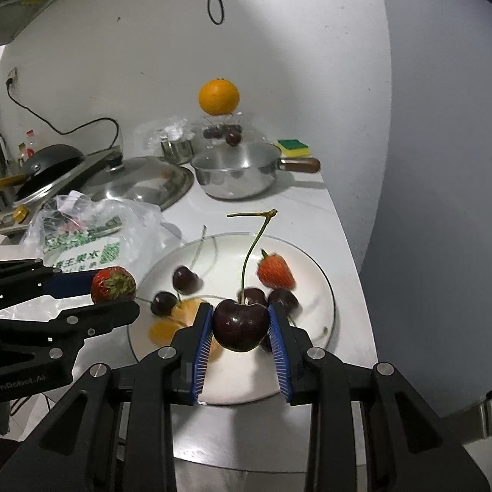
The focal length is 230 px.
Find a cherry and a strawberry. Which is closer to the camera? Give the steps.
Cherry: at (240, 327), depth ≈ 10.6 cm
Strawberry: at (273, 272), depth ≈ 21.8 cm
Compare the depths: 10.6 < 21.8
Answer: cherry
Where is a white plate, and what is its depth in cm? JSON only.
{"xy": [235, 378], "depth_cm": 16.4}
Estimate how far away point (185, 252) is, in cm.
25.9
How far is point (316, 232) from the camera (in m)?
0.31
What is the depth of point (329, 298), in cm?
18.7
